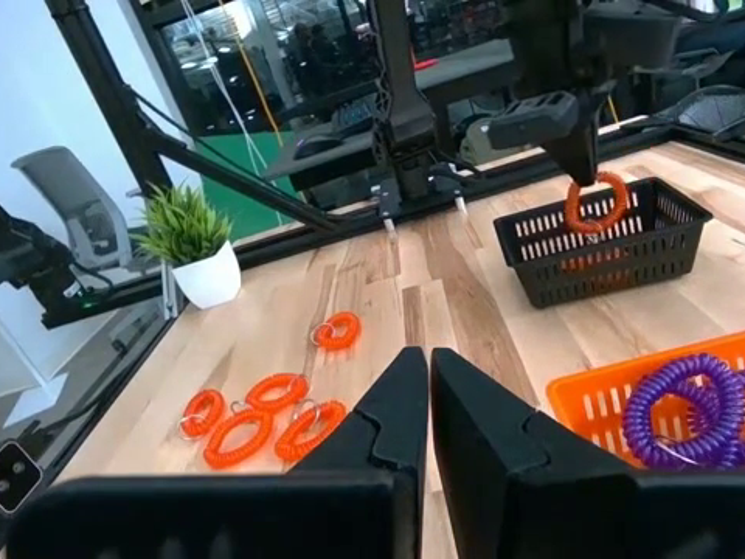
Which way does the orange-red coil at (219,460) travel if it's shoved inward, toward the photo's middle, right or left?
right
On a mirror-reversed display of this view, which side of the orange-red spring keychain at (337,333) would the orange-red coil show up on, left or right?
right
